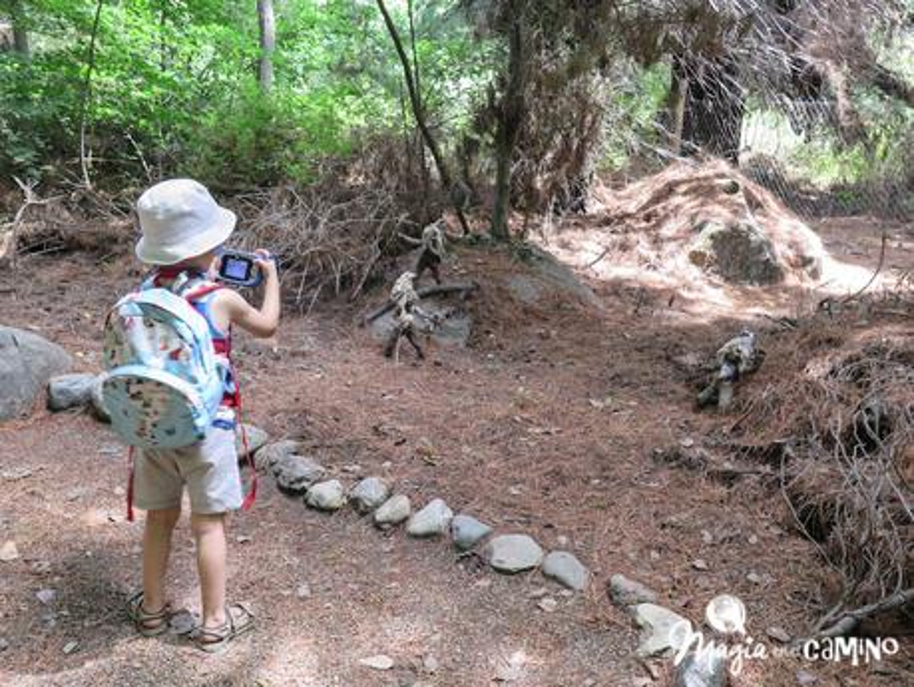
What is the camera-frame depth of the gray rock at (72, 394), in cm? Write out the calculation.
Edges: (46, 389), (93, 389)
Actual span across the view ≈ 24.5 cm
Apparent span = 93 - 46 = 47 px
Focal length ≈ 770 px
Depth = focal length × actual span / apparent span = 770 × 24.5 / 47 = 401.4 cm
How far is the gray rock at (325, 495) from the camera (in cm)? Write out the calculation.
Edges: (304, 496), (346, 496)
Actual span across the view ≈ 18.1 cm
Apparent span = 346 - 304 = 42 px
Depth = focal length × actual span / apparent span = 770 × 18.1 / 42 = 331.8 cm
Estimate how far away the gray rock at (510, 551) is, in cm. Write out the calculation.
Edges: (483, 553), (544, 553)
Actual span across the view ≈ 23.2 cm
Apparent span = 544 - 483 = 61 px
Depth = focal length × actual span / apparent span = 770 × 23.2 / 61 = 292.9 cm
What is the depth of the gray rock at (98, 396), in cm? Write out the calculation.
Edges: (97, 374), (105, 422)
Actual span across the view ≈ 24.5 cm
Apparent span = √((105 - 97)² + (422 - 374)²) = 49 px
Depth = focal length × actual span / apparent span = 770 × 24.5 / 49 = 385.0 cm
